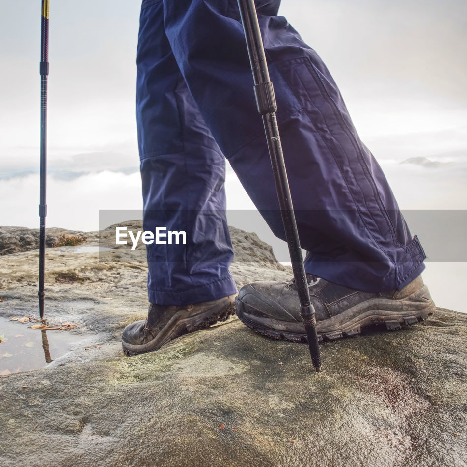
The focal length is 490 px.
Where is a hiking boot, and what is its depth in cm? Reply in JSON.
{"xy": [329, 307], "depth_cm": 74.6}
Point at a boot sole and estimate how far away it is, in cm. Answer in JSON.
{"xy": [348, 319], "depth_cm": 74.1}
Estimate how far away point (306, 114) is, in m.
0.707
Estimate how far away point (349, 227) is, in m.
0.719
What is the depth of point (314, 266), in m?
0.794
